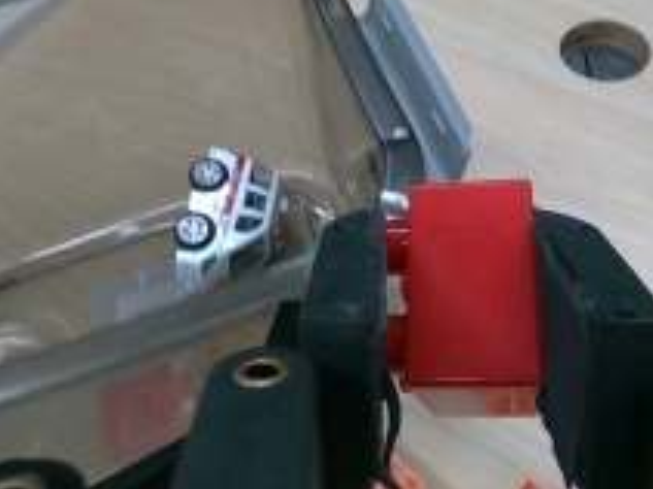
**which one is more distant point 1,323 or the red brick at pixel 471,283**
point 1,323

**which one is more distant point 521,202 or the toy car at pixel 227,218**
toy car at pixel 227,218

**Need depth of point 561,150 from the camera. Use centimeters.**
33

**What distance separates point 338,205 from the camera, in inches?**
13

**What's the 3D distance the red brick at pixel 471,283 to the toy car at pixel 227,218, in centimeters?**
20

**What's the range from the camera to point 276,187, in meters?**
0.30

